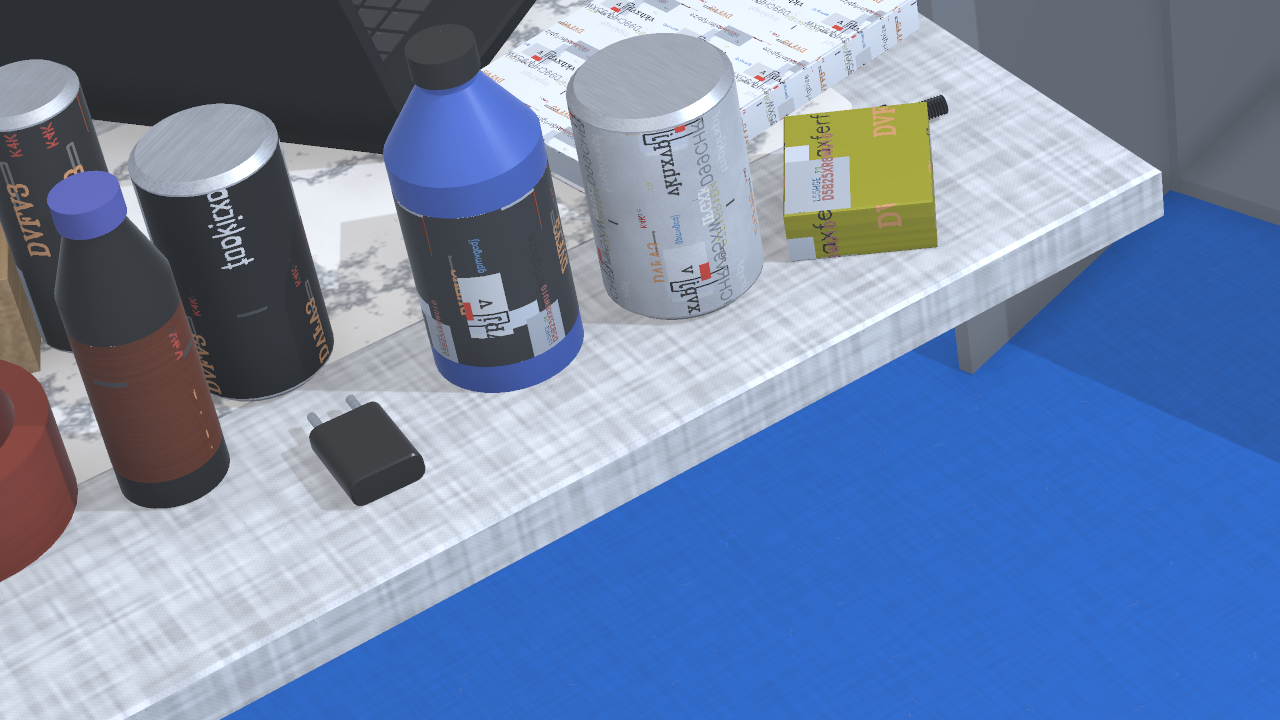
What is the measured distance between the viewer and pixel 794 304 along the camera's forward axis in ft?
4.50

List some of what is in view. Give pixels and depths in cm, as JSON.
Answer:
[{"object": "bottle", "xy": [480, 222], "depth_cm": 129.6}]

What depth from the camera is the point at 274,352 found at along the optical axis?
1.35 metres

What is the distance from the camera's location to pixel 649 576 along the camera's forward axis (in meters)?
2.50

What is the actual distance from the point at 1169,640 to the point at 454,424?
3.730ft

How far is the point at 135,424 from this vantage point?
1.30m

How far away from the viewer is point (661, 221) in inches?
52.58

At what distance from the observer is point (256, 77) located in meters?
1.49

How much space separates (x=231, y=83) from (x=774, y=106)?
0.875ft

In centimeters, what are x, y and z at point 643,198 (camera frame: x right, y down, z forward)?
(0.2, -7.0, 132.9)

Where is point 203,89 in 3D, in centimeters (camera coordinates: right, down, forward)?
(-21.6, -13.4, 151.6)

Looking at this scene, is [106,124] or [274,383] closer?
[274,383]

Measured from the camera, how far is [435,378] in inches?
53.89

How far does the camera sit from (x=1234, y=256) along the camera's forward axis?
8.873ft

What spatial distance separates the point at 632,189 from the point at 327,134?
0.797 feet

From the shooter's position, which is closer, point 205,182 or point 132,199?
point 205,182

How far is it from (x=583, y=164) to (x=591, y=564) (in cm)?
120.5

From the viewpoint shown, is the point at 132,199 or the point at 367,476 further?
the point at 132,199
